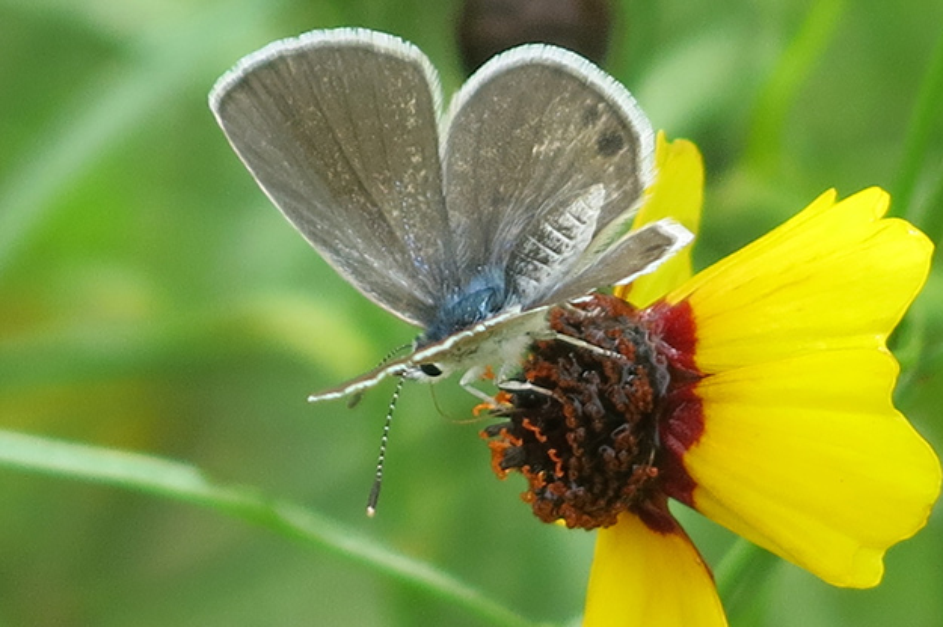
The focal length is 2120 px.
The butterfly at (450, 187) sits 7.7 cm from the camera.
